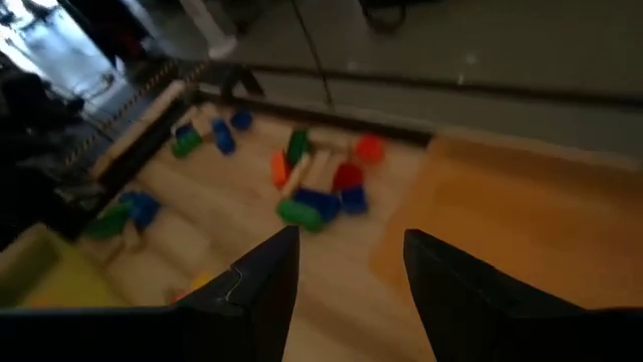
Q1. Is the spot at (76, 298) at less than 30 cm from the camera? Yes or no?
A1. no

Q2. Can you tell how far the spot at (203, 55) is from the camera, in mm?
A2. 2935 mm

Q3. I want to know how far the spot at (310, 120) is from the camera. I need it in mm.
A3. 573 mm

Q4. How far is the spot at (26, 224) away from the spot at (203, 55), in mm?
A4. 2730 mm

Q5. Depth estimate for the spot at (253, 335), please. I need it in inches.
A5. 2.4 in

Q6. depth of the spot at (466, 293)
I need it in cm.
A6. 6.9 cm

